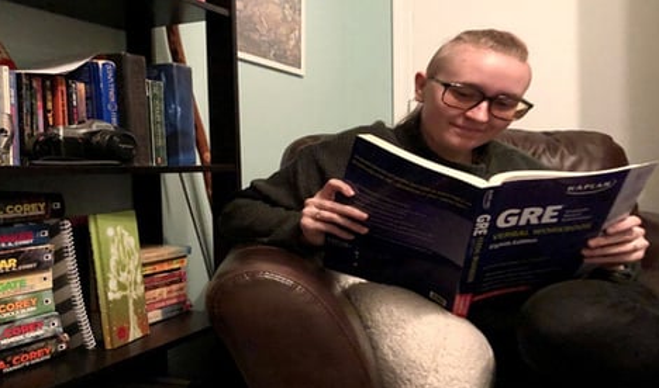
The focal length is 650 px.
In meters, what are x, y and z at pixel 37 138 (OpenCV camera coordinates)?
(-0.46, -0.09, 1.00)

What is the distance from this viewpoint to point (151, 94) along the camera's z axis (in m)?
1.21

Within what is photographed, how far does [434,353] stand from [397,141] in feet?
1.65

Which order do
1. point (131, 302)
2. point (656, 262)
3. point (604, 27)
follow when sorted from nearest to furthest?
1. point (131, 302)
2. point (656, 262)
3. point (604, 27)

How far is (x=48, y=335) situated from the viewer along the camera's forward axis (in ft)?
3.33

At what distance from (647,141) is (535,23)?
1.71ft

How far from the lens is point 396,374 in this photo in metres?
0.90

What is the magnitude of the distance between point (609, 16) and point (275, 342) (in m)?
1.77

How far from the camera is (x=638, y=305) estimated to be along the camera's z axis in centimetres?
92

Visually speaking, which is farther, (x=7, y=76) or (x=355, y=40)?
(x=355, y=40)

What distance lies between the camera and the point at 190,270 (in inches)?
61.6

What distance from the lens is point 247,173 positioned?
5.92ft

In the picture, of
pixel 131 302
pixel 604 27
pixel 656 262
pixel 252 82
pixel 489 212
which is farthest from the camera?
pixel 604 27

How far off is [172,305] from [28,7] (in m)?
0.63

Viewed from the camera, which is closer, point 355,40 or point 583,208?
point 583,208

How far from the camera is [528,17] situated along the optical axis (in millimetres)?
2216

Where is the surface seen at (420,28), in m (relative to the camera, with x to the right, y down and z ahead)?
(0.33, -0.60, 2.36)

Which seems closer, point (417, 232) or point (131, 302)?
point (417, 232)

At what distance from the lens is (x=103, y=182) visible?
1.32 metres

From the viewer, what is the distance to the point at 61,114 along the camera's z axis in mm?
1066

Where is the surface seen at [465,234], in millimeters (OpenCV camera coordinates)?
(179, 53, 868)

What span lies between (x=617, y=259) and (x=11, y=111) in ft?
3.18

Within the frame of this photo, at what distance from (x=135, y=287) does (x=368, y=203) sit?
484 millimetres
